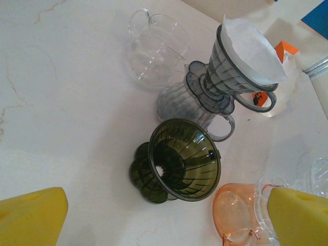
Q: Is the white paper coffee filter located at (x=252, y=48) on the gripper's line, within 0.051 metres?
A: No
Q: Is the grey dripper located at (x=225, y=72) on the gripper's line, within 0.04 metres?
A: No
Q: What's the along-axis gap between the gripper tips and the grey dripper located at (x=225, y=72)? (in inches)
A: Around 7 inches to go.
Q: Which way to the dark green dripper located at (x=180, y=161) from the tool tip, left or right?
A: From what I can see, right.
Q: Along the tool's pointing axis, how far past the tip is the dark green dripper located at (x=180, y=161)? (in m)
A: Around 0.18 metres forward.
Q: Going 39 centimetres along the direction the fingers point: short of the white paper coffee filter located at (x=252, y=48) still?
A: No
